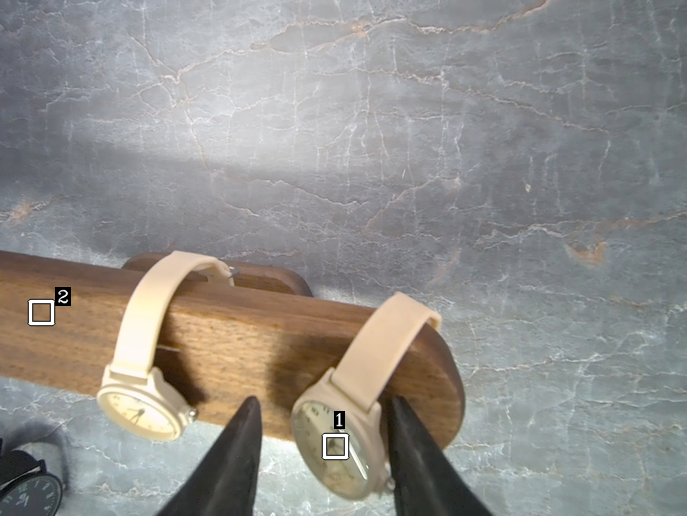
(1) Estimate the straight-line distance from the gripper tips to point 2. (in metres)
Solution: approx 0.113 m
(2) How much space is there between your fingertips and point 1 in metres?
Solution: That's about 0.015 m.
